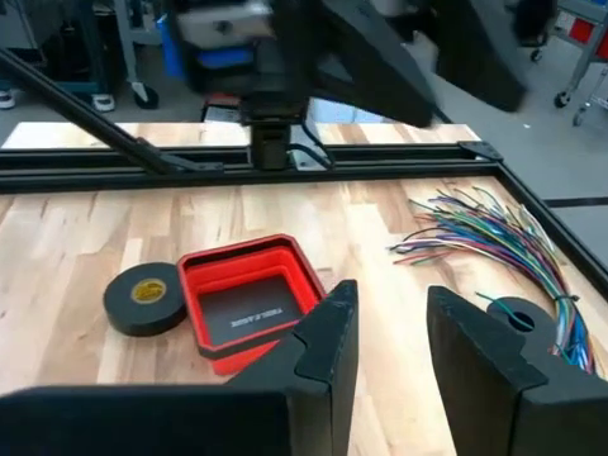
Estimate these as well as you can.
The lateral correction needed for the small black spool at (145, 302) is to the left.
The forward distance from the fingertips along the approach axis to the small black spool at (145, 302) is 23 centimeters.
